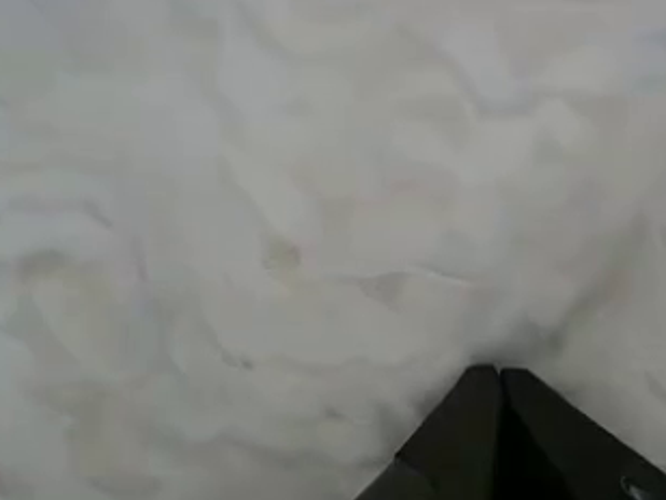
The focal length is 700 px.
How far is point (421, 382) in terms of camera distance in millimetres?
109

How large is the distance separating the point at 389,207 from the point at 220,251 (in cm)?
2.9

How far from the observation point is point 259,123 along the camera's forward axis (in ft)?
0.421

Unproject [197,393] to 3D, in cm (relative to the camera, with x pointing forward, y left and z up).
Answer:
(10.9, 2.0, -2.2)

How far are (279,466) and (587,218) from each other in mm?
67

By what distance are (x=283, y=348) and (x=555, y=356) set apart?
44 millimetres

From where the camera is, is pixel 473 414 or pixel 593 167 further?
pixel 593 167

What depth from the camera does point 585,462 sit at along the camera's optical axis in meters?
0.070

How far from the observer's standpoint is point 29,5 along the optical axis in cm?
14.0

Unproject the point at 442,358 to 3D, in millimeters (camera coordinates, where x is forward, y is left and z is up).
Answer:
(110, -18, -17)

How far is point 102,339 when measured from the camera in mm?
114

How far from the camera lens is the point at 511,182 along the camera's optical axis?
122mm

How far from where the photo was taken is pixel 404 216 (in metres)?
0.120

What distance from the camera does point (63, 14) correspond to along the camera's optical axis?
13.9 centimetres

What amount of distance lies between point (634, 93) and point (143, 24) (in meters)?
0.094

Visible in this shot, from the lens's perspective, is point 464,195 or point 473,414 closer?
point 473,414

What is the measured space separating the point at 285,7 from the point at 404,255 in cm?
5.7

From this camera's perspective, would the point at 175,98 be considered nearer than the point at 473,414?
No

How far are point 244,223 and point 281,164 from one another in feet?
0.041

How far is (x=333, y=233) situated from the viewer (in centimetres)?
11.9

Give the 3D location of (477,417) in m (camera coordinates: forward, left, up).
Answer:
(0.085, -0.018, -0.021)
